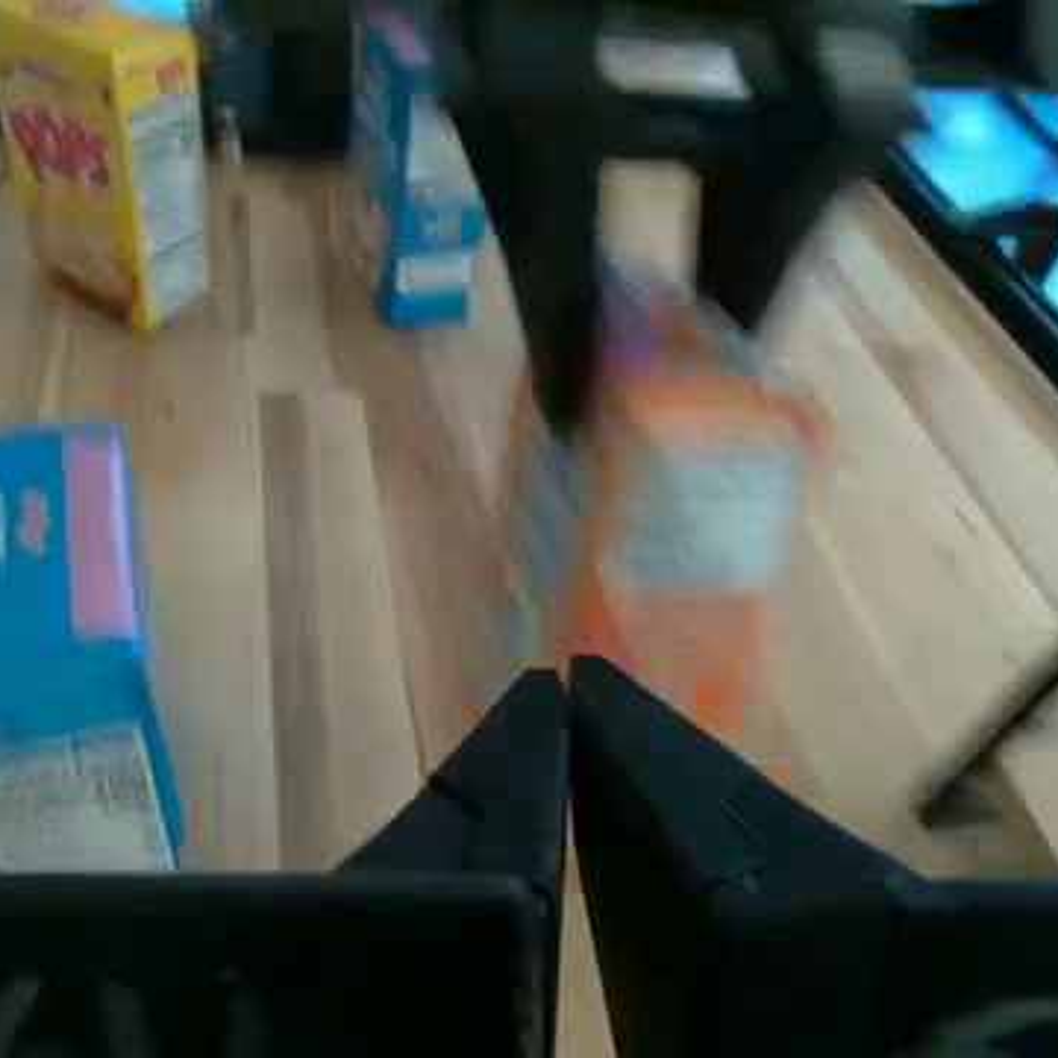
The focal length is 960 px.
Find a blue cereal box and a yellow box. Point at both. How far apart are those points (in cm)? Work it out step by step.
Blue cereal box: at (33, 721), depth ≈ 17.5 cm
Yellow box: at (92, 63), depth ≈ 34.5 cm
Difference across the image ≈ 21.4 cm
Depth difference = 34.5 - 17.5 = 17.0 cm
Straight-line distance = sqrt(difference across the image^2 + depth difference^2) = sqrt(21.4^2 + 17.0^2) = 27.3 cm
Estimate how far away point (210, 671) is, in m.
0.316
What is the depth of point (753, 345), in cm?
20.8
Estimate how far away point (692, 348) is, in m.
0.189
